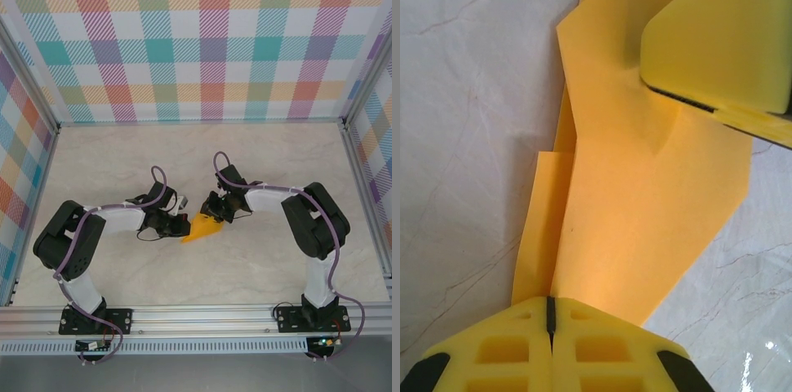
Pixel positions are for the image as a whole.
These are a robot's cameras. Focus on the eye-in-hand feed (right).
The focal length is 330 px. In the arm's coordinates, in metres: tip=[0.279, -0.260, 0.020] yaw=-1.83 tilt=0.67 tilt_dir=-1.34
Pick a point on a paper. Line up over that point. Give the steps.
Paper: pixel (638, 208)
Going straight down, the gripper lands at: (543, 310)
Offset right in the image: about 0.035 m
Offset up in the image: about 0.027 m
Image right, in the arm's axes = (cos(yaw), sin(yaw)) = (cos(-1.83), sin(-1.83)) = (-0.256, -0.967)
Image up, in the arm's axes = (-sin(yaw), cos(yaw)) = (0.967, -0.256)
Move = offset right * image right + offset up * image up = 0.035 * (-0.256, -0.967) + 0.027 * (0.967, -0.256) = (0.017, -0.041) m
Target = tip + move = (0.279, -0.260) + (0.017, -0.041) = (0.296, -0.301) m
Length of the move = sqrt(0.017^2 + (-0.041)^2) = 0.044 m
Already lined up (within 0.02 m)? 0.044 >= 0.02, so no
